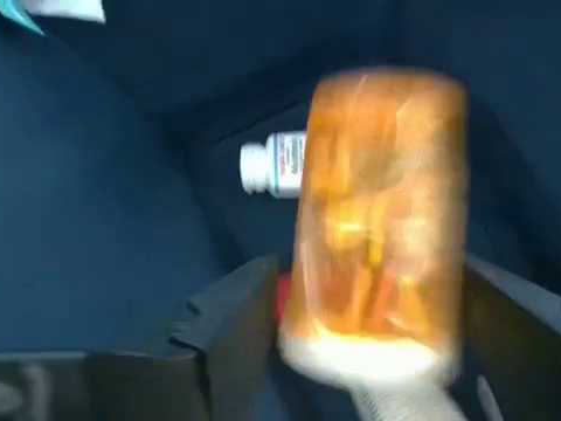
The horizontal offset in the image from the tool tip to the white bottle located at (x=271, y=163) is 6.6 centimetres to the left.
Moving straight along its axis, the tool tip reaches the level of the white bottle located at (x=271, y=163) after 21.4 centimetres.
